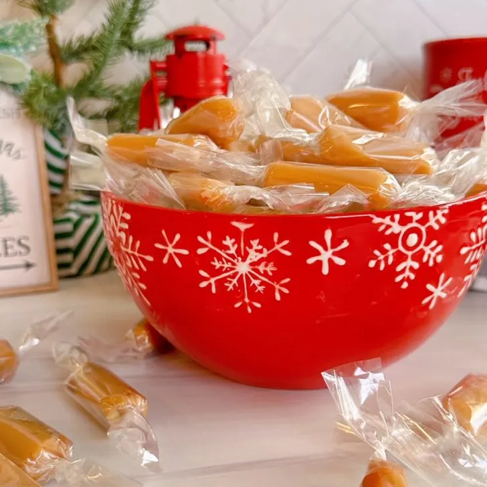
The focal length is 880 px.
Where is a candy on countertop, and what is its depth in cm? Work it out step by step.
Pixel: (110, 403)
Edge pixels: (57, 342), (158, 462)
Apparent span = sqrt((158 - 57)^2 + (462 - 342)^2) = 157 px
Real span ≈ 5.4 cm
Distance from the camera = focal length * real span / apparent span = 880 * 5.4 / 157 = 30.3 cm
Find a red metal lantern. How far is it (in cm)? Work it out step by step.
Pixel: (185, 73)
Edge pixels: (138, 128), (220, 32)
Apparent span = sqrt((220 - 138)^2 + (128 - 32)^2) = 126 px
Real span ≈ 5.8 cm
Distance from the camera = focal length * real span / apparent span = 880 * 5.8 / 126 = 40.5 cm
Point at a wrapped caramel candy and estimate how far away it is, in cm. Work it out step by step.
Pixel: (284, 174)
Edge pixels: (148, 154), (399, 188)
Apparent span = sqrt((399 - 148)^2 + (188 - 154)^2) = 253 px
Real span ≈ 8.2 cm
Distance from the camera = focal length * real span / apparent span = 880 * 8.2 / 253 = 28.5 cm
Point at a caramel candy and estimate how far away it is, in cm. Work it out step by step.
Pixel: (360, 150)
Edge pixels: (257, 142), (434, 157)
Apparent span = sqrt((434 - 257)^2 + (157 - 142)^2) = 178 px
Real span ≈ 6.0 cm
Distance from the camera = focal length * real span / apparent span = 880 * 6.0 / 178 = 29.7 cm
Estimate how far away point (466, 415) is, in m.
0.287
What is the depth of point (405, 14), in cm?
50.0
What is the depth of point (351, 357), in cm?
29.5
